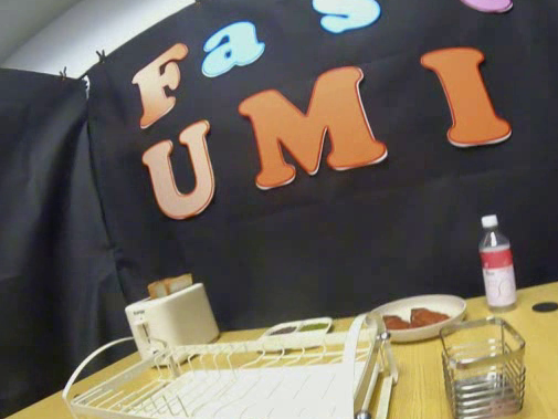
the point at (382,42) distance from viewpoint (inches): 32
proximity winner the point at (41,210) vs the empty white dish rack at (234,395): empty white dish rack at (234,395)
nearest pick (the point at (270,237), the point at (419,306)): point at (419,306)
